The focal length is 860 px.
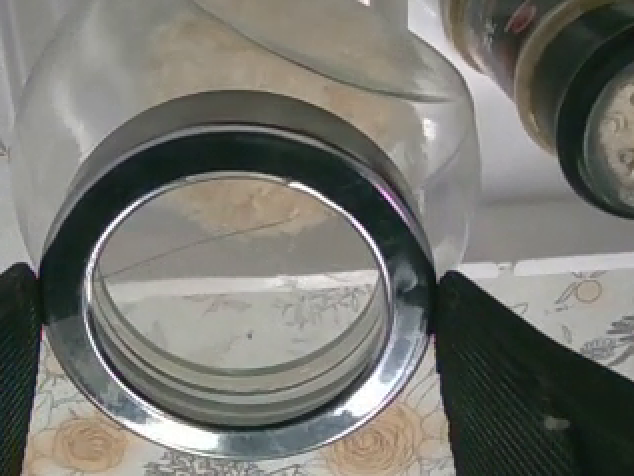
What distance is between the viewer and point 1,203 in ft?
0.906

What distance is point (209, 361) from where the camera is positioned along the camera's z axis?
0.513 ft

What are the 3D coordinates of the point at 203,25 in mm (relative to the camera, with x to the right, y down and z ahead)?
(-22, -40, 158)

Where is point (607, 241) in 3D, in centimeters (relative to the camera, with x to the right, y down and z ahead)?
(9.2, 0.0, 28.3)

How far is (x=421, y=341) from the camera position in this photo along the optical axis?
0.149 m

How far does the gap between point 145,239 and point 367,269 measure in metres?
0.037

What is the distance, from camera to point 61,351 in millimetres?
145

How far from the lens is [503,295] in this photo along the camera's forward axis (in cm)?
30.9

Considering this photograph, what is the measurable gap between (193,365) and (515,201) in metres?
0.163

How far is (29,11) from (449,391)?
17.7 cm

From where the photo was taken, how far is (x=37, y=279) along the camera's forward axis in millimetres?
135

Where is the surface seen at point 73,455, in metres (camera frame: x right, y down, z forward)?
(-0.093, 0.082, 0.327)

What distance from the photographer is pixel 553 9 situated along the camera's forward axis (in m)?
0.187

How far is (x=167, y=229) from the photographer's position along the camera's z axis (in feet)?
0.452

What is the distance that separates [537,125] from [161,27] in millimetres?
81

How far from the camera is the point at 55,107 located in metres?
0.163

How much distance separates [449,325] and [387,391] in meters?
0.023
